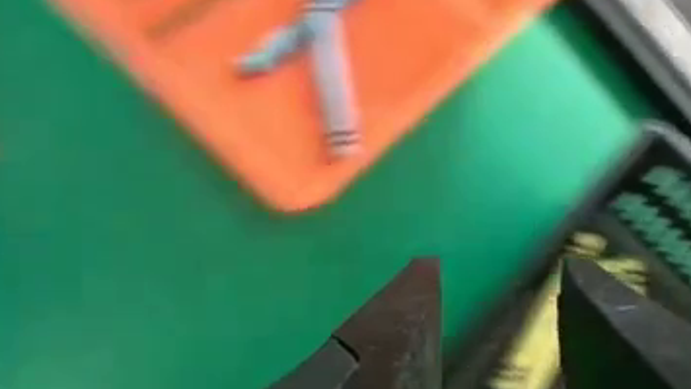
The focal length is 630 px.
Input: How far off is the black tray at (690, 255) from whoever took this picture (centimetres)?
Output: 25.2
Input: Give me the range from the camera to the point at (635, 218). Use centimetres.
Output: 26.0
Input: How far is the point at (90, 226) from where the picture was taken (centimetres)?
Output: 24.9
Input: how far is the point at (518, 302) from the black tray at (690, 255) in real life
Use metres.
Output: 0.085
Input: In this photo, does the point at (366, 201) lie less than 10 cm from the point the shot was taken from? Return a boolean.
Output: false
